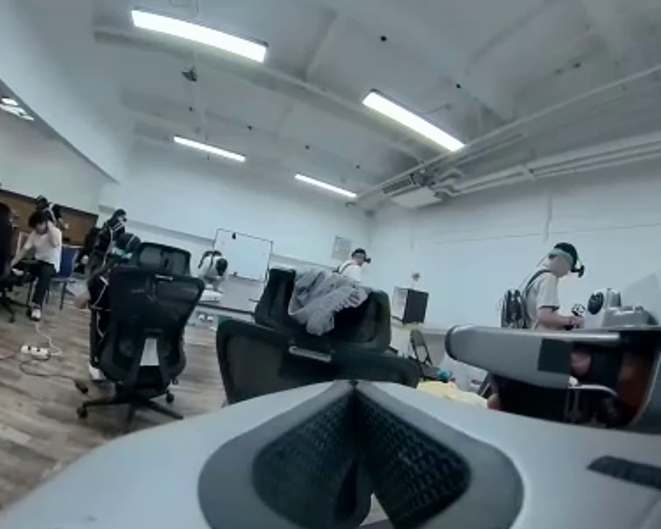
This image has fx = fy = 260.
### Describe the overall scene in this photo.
This is a wide-angle view of a large indoor room with white walls, a wood-look floor and long ceiling lights. Several people are spread around the room, some wearing headgear and backpacks, with office chairs in the middle. Smooth, pale equipment fills the bottom of the view.

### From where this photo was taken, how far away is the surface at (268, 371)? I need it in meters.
approximately 0.6 m

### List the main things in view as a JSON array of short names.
["people", "office chairs", "cloth draped over a chair", "ceiling lights", "whiteboard", "backpack", "headgear", "power strip", "pale equipment in the foreground"]

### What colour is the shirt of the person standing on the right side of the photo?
The shirt is white.

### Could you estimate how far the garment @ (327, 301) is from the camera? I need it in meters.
approximately 0.5 m

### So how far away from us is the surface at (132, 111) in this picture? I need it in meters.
approximately 3.7 m

